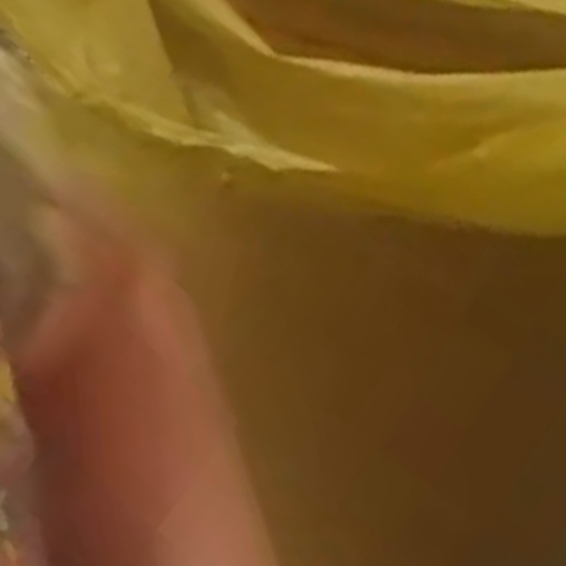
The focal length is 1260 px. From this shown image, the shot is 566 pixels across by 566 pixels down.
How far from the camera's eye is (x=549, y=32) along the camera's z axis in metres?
0.537

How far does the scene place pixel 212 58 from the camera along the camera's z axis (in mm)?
624

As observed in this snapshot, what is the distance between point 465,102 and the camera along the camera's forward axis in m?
0.538

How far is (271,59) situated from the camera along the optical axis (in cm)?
59.3

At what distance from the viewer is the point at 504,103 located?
0.529 meters

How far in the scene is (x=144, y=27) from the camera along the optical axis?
0.602 m

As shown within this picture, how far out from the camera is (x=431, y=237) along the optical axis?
682mm

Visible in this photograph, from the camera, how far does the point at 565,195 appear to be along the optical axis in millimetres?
497
